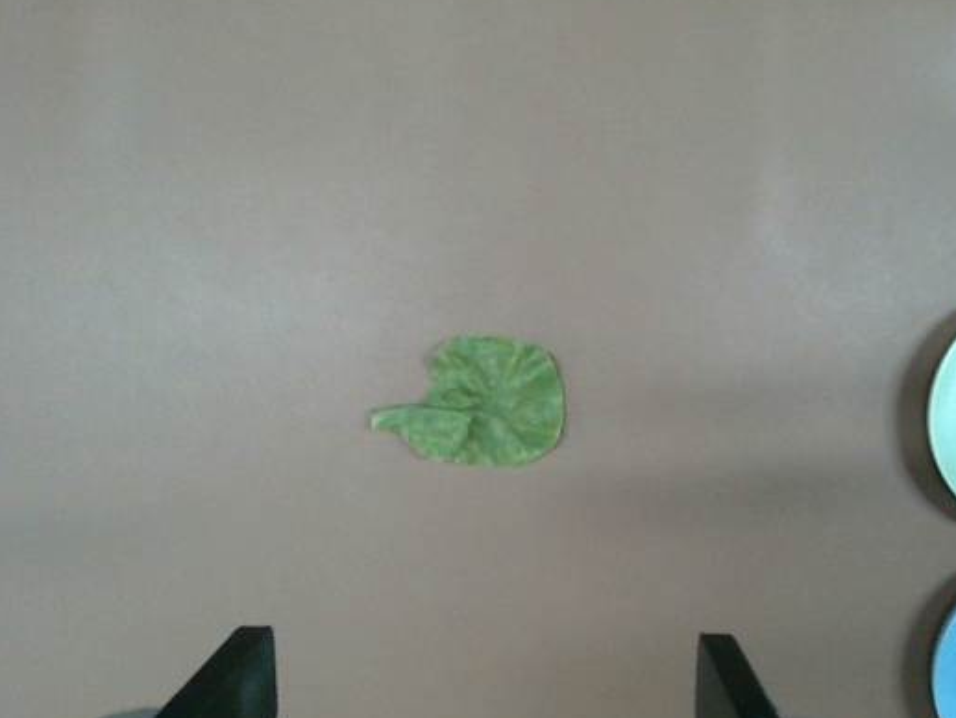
<question>How far left or right should I steer the arm to line up with the lettuce @ column 487, row 404? Roughly is fine. Reply in plain English.</question>
<answer>Looks like 0.03m left.</answer>
<question>Along the approach vector, what's the offset from the TCP to the lettuce @ column 487, row 404? Roughly is fine. Reply in plain English.</question>
<answer>Around 0.40m to go.</answer>
